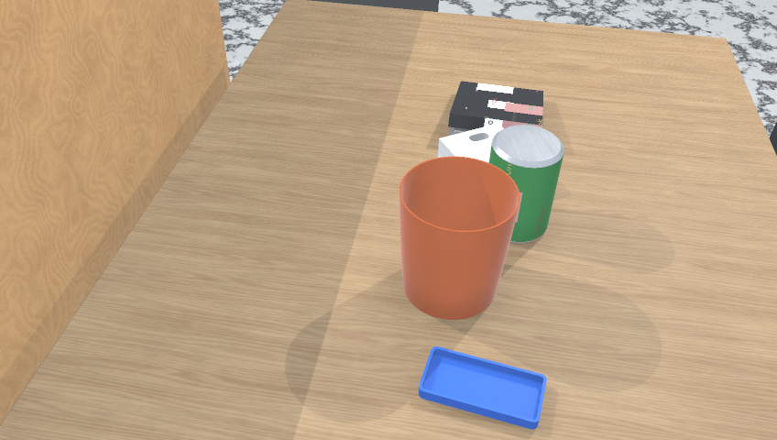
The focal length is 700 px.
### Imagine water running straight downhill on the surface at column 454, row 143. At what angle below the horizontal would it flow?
0°

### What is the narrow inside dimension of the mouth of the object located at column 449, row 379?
46 millimetres

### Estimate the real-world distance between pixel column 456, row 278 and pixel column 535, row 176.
145 millimetres

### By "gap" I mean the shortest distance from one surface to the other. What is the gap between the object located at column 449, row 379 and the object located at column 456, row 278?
42 millimetres

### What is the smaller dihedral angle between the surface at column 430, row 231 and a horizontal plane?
89°

